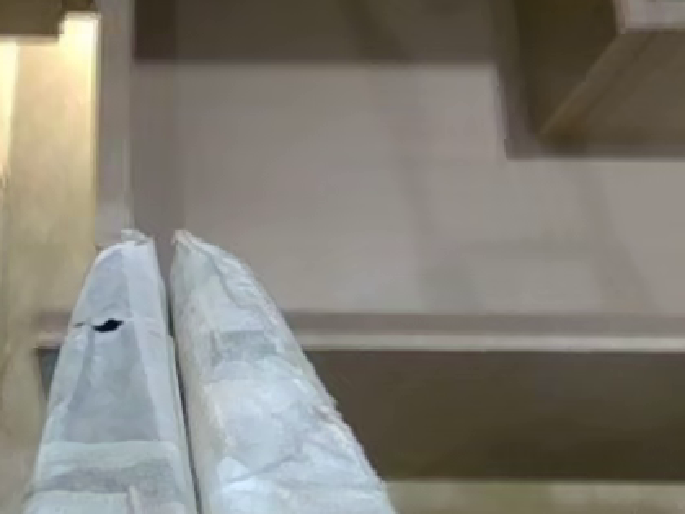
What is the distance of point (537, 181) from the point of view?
2.309ft

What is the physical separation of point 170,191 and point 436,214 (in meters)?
0.160

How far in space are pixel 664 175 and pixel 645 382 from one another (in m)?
0.271

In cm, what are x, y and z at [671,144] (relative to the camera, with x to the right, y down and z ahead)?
(19.1, -6.6, 73.0)

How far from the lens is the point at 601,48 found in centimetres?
63.0

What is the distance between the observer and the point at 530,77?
2.335 feet

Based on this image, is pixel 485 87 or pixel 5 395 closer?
pixel 485 87

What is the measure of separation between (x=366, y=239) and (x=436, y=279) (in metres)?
0.047

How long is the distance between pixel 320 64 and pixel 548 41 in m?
0.132

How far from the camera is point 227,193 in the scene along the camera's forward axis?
655 mm

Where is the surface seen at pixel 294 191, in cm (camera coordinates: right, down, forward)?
(-3.2, -3.8, 66.5)

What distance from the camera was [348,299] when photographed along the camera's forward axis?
64.7 cm

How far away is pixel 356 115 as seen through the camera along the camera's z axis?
694 mm

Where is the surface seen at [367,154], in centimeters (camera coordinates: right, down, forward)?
(1.1, -6.1, 68.5)

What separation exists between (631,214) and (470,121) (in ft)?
0.359

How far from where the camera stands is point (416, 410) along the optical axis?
0.490 meters

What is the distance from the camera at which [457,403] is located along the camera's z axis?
0.495 metres

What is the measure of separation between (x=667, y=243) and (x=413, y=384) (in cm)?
29.6

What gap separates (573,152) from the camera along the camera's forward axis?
71.7 cm
